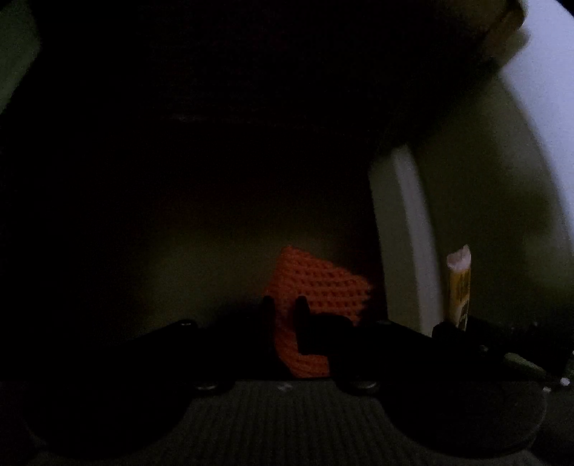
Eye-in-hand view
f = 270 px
Does the spot at (415, 305) appear deeper in the image than the spot at (461, 309)? Answer yes or no.

yes

Does the spot at (130, 291) appear deeper in the image than the spot at (393, 196)? Answer yes or no.

no

Does the spot at (428, 162) appear deeper in the image than the spot at (508, 284)? Answer yes or no.

yes

Let me check the distance from the spot at (393, 196) to the spot at (508, 284). Tell me briefly.

Roughly 25.5cm in a straight line.

Quick one: depth of the spot at (381, 282)? Answer in a sentence.

It's 45.9cm away.

From the spot at (461, 309), how far is the spot at (428, 162)? Tell me briefly.

Looks like 36.6cm.

